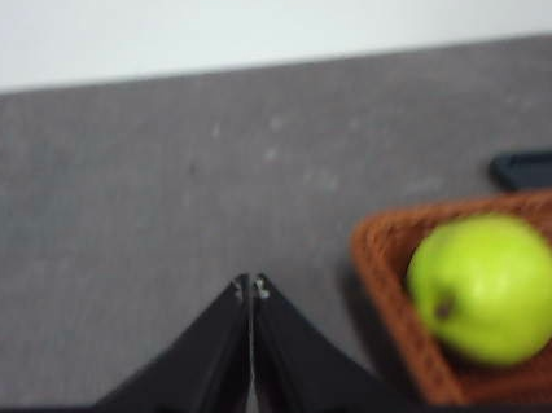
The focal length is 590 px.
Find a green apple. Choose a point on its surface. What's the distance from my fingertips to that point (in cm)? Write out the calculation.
Where the fingertips would meet: pixel (250, 294), depth ≈ 13.3 cm
Green apple: pixel (487, 289), depth ≈ 26.6 cm
Ahead = object depth - fingertip depth = 26.6 - 13.3 = 13.3 cm
Right of the fingertips ≈ 10.7 cm
Down from the fingertips ≈ 2.5 cm
Total distance = √(ahead² + right² + down²) = √(13.3² + 10.7² + 2.5²) = 17.3 cm
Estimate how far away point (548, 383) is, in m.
0.29
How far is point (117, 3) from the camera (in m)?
0.72
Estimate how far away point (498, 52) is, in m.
0.77
